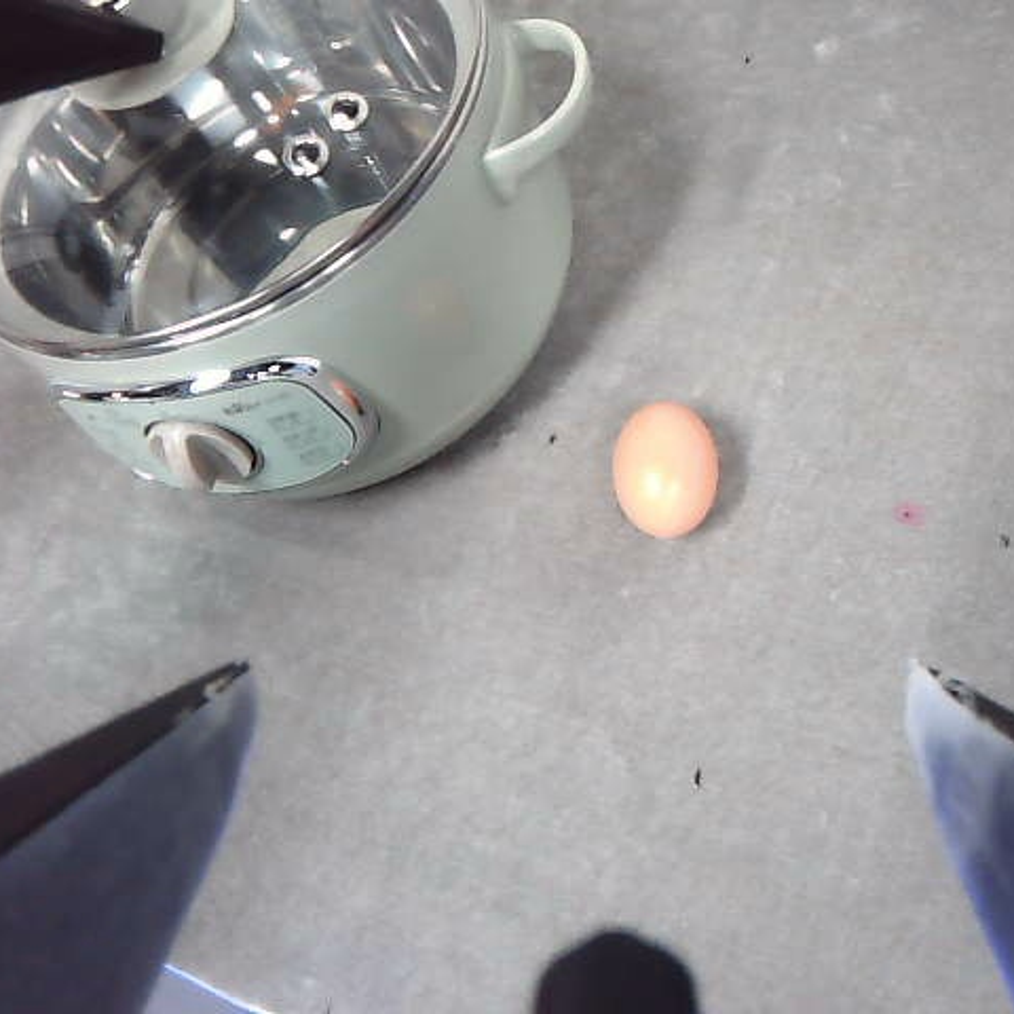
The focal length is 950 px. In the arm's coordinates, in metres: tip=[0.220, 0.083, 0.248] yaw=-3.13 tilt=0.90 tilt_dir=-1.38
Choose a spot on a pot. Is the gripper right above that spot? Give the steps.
Pot: pixel (451, 273)
Going straight down, the gripper lands at: (741, 897)
Gap right in the picture: about -0.085 m
Gap up in the picture: about 0.204 m
Picture right, in the arm's axes = (cos(yaw), sin(yaw)) = (cos(-3.13), sin(-3.13)) = (-1.000, -0.012)
Picture up, in the arm's axes = (-sin(yaw), cos(yaw)) = (0.012, -1.000)
Move = gap right * picture right + gap up * picture up = -0.085 * (-1.000, -0.012) + 0.204 * (0.012, -1.000) = (0.087, -0.203) m
New position = tip + move = (0.220, 0.083) + (0.087, -0.203) = (0.307, -0.120) m
Distance to move = sqrt(0.087^2 + (-0.203)^2) = 0.221 m
Lined up (within 0.02 m)? 0.221 >= 0.02, so no
